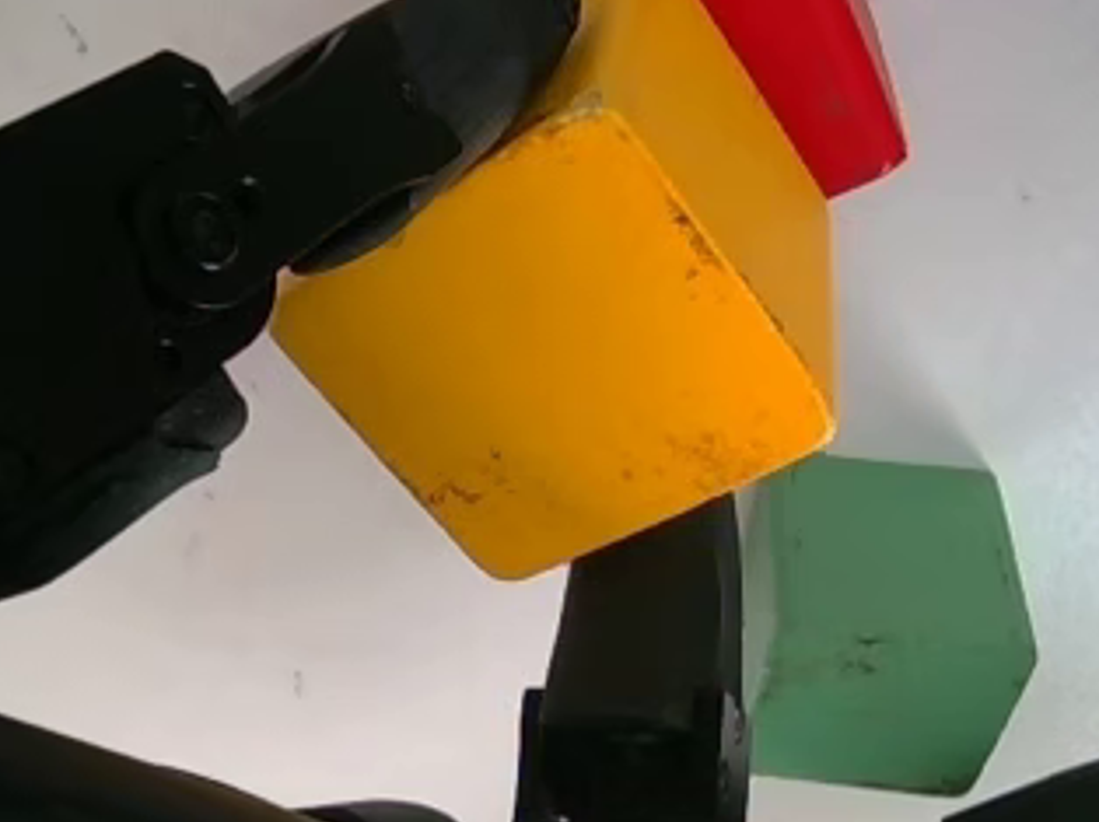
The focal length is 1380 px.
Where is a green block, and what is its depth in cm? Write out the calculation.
Position in the image: (887, 624)
Edges: (890, 466), (890, 788)
Apparent size = 788 - 466 = 322 px
Physical size: about 6.6 cm
Distance = focal length * physical size / apparent size = 1380 * 6.6 / 322 = 28.3 cm
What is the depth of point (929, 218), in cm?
24.1
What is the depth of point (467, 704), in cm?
34.6
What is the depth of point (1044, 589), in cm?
30.0
